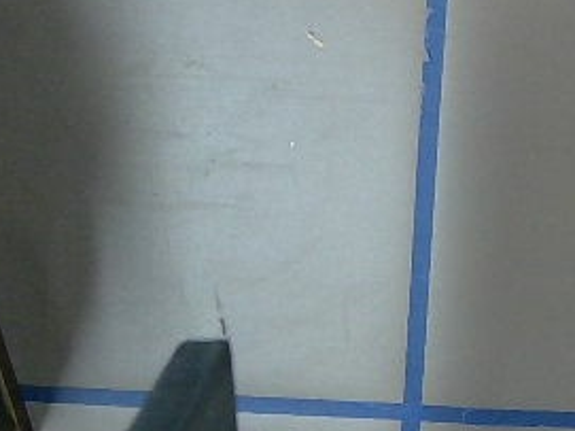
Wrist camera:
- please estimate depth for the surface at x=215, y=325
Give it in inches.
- The camera is 21.3 in from the surface at x=215, y=325.
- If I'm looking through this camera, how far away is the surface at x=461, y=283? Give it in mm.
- Its depth is about 513 mm.
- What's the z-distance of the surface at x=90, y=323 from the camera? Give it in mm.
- Depth: 550 mm.
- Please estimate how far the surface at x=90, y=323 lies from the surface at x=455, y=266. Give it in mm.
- Approximately 193 mm.
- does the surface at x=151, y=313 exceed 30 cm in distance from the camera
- Yes
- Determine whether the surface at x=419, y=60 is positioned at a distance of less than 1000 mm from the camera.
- Yes
